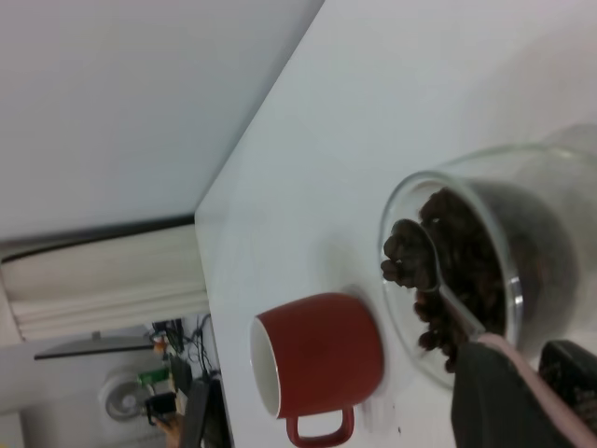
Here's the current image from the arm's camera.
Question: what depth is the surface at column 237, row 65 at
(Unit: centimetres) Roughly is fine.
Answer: Approximately 54 cm.

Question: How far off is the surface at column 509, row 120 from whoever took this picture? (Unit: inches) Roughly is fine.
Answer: Approximately 11 in.

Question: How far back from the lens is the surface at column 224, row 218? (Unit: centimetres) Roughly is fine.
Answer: Approximately 86 cm.

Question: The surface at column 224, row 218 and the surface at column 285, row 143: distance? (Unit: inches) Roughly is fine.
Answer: Approximately 12 in.

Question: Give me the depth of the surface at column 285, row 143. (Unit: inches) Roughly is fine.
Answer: Approximately 23 in.

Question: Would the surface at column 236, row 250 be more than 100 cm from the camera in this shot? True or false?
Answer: False.

